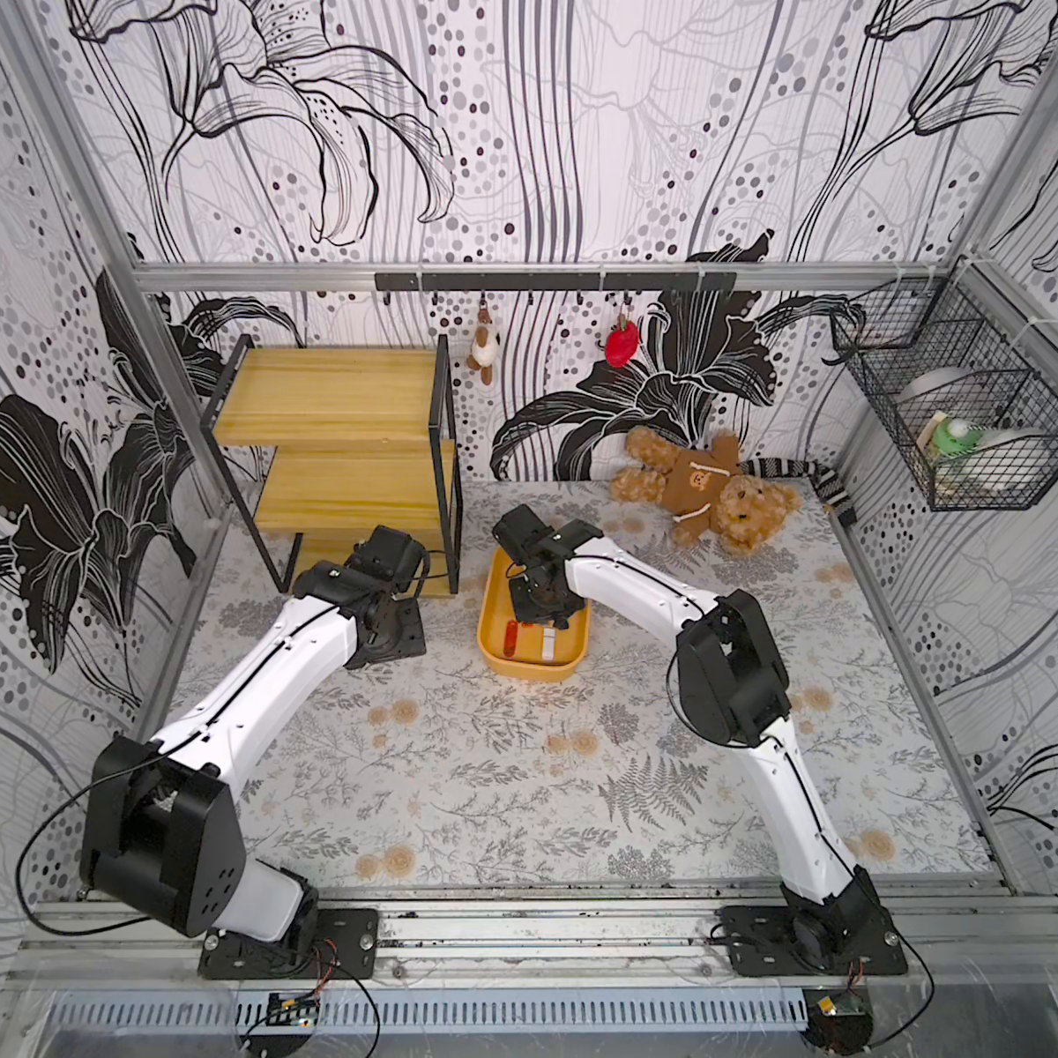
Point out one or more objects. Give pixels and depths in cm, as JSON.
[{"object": "brown teddy bear", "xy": [704, 489], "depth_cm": 111.7}, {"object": "red hanging strawberry toy", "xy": [621, 344], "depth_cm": 96.1}, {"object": "striped plush tail", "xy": [830, 486], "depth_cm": 122.7}, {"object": "small hanging plush toy", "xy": [482, 355], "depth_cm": 96.0}]
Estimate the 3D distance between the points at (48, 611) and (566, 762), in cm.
69.7
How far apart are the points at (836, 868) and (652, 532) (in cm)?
62.9
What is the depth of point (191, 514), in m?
1.170
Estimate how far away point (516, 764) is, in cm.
89.6
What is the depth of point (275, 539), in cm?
116.4
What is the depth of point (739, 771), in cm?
64.8
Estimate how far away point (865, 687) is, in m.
0.964
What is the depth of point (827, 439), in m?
1.204
